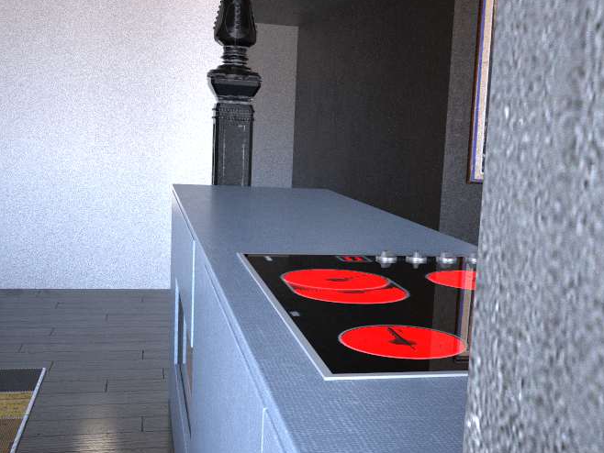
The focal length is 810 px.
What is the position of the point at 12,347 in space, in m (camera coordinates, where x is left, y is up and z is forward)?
(1.34, -0.56, 3.87)

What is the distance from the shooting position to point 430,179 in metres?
5.83

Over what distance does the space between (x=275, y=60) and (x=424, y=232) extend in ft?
30.9

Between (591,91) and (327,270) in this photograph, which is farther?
(327,270)

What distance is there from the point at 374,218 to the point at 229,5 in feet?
4.75

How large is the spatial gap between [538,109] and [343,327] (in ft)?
2.54

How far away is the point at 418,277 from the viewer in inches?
52.7

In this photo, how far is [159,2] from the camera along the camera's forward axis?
511cm

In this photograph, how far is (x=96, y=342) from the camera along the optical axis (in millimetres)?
4002

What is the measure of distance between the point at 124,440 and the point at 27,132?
9.27 ft

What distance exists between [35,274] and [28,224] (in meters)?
0.32

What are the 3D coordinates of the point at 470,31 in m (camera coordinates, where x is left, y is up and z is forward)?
(-1.14, 1.32, 5.50)

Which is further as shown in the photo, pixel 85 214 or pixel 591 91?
pixel 85 214

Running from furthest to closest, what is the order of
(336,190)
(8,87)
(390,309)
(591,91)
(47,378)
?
(336,190), (8,87), (47,378), (390,309), (591,91)

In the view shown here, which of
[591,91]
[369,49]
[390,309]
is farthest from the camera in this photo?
[369,49]

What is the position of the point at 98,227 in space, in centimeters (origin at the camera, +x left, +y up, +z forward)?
(127, -1, 522)

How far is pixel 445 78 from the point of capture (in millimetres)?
5592

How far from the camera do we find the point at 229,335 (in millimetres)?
1057

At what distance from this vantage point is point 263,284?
1222 mm

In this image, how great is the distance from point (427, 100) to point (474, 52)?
1.83ft

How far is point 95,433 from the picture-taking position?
9.33 feet

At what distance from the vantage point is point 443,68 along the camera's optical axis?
5.63 m
